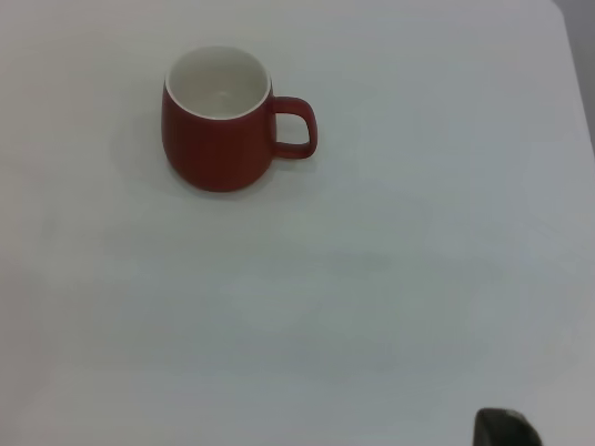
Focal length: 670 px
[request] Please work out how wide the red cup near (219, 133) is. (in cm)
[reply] around 10.0 cm
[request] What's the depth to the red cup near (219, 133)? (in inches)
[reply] around 19.6 in
